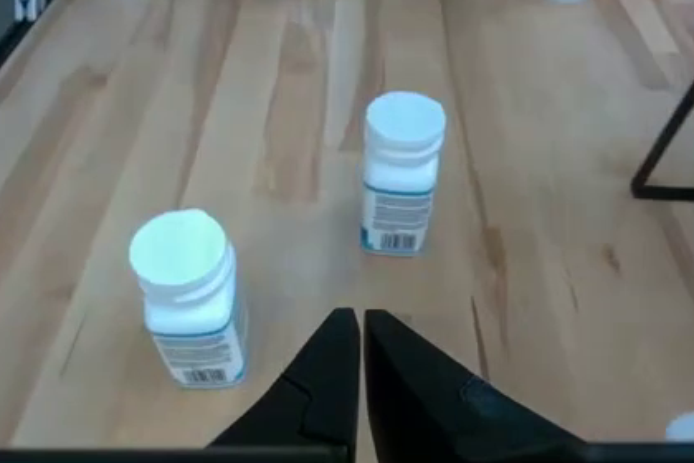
Q1. What would you say the width of the white bottle at pixel (x=184, y=260) is in cm?
A1. 3.8 cm or so.

